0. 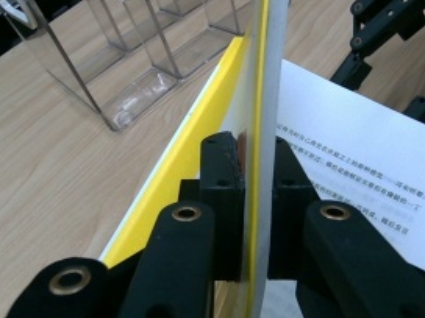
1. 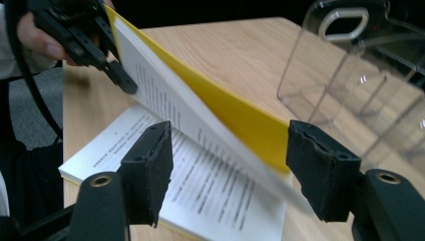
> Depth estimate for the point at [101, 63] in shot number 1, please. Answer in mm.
About 233 mm.
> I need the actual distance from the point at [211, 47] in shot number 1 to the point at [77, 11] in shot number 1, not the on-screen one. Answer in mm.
That's roughly 281 mm.
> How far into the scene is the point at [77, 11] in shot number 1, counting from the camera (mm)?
237 mm.
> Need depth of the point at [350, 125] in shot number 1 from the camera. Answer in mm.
The depth is 319 mm.
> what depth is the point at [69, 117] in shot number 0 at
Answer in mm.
336 mm, roughly.
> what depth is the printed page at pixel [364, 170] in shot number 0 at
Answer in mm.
The depth is 160 mm.
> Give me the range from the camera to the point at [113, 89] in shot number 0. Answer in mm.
Close to 347 mm.
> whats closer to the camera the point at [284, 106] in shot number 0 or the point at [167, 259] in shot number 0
The nearer one is the point at [167, 259] in shot number 0.
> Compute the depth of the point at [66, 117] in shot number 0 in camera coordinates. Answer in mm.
That's 337 mm.
